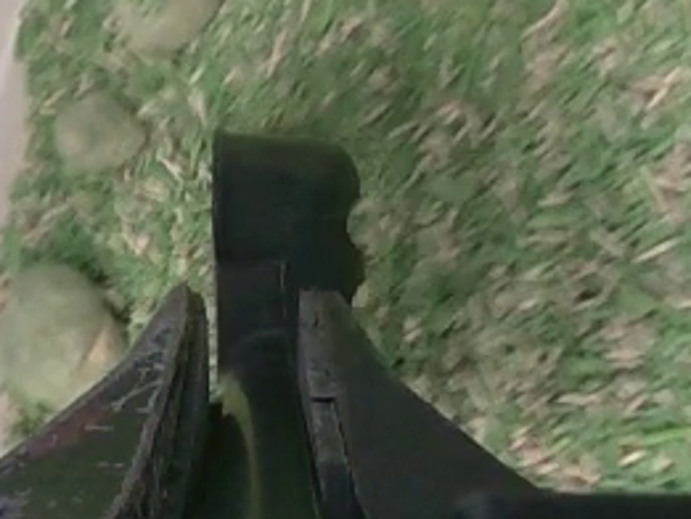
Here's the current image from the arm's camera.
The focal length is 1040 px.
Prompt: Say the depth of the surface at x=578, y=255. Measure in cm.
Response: 22.2 centimetres.

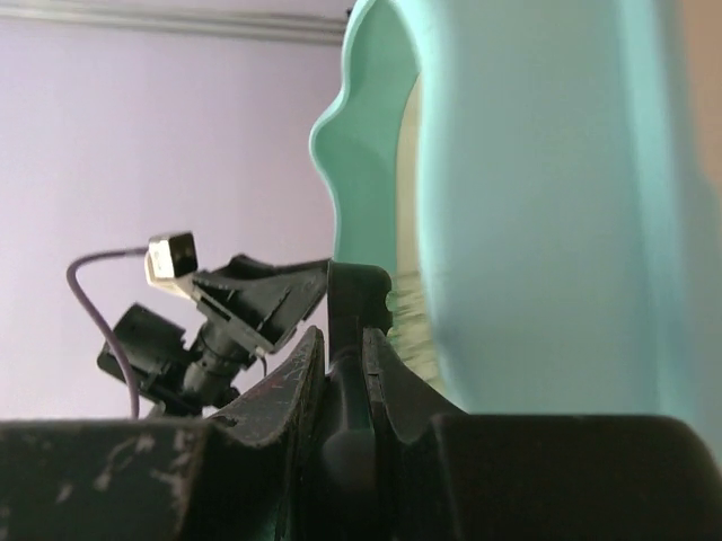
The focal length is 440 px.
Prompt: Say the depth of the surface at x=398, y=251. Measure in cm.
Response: 44.2 centimetres.

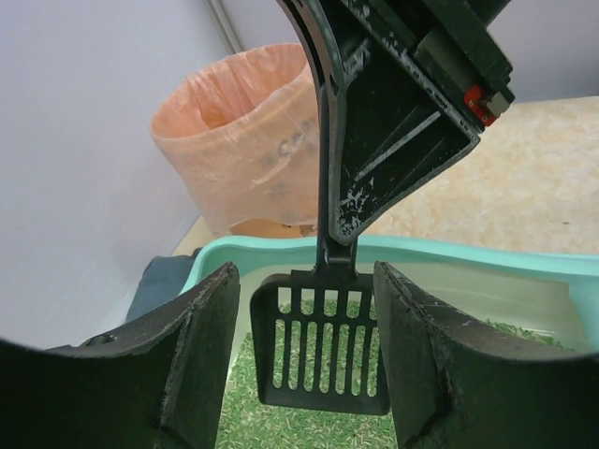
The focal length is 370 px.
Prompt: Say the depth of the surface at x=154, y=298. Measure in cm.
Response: 57.1 centimetres.

